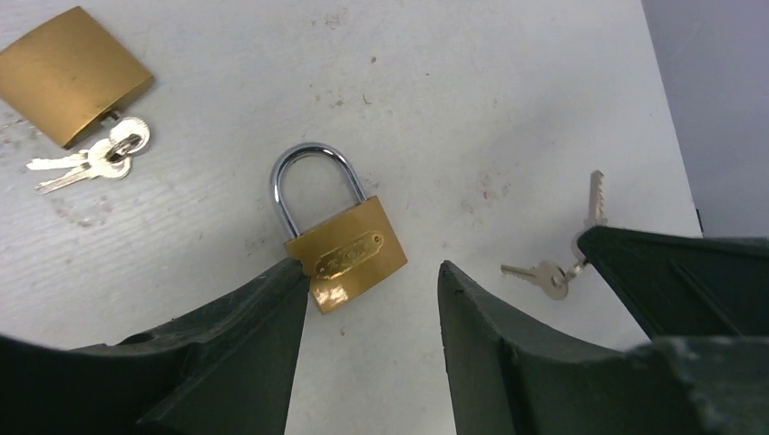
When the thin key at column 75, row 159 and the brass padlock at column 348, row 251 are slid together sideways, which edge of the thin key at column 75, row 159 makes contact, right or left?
Right
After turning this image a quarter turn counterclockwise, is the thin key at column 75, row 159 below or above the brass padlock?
Below
